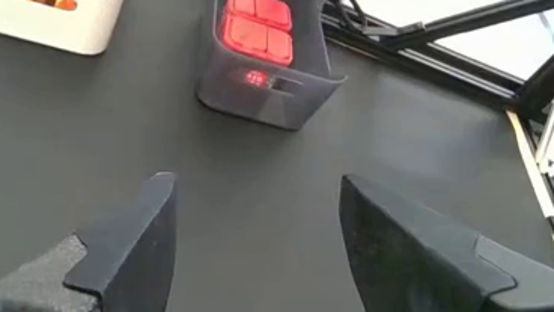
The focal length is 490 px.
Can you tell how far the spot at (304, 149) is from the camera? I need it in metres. About 0.515 m.
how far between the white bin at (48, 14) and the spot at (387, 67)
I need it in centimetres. About 45.3 cm.
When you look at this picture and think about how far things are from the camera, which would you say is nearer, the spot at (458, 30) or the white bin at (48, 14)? The white bin at (48, 14).
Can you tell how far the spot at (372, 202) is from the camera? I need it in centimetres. About 9.3 cm.
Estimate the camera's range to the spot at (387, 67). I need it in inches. About 27.2 in.
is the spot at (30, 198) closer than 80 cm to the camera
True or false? True.
